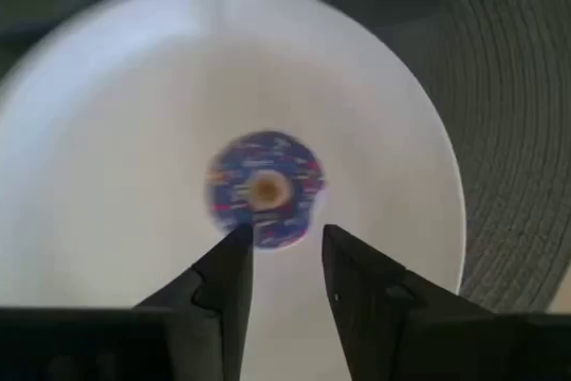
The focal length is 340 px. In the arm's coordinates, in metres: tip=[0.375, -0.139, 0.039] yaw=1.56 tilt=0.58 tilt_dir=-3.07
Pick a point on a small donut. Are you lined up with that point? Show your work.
Small donut: pixel (265, 191)
Where the gripper would land: (286, 252)
Offset right in the picture ~ -0.009 m
Offset up in the picture ~ 0.026 m
Picture right, in the arm's axes = (cos(yaw), sin(yaw)) = (cos(1.56), sin(1.56)) = (0.011, 1.000)
Picture up, in the arm's axes = (-sin(yaw), cos(yaw)) = (-1.000, 0.011)
Move = offset right * picture right + offset up * picture up = -0.009 * (0.011, 1.000) + 0.026 * (-1.000, 0.011) = (-0.026, -0.009) m
New position = tip + move = (0.375, -0.139) + (-0.026, -0.009) = (0.349, -0.148) m
Distance to move = sqrt((-0.026)**2 + (-0.009)**2) = 0.028 m
Lined up (within 0.02 m)? 0.028 >= 0.02, so no
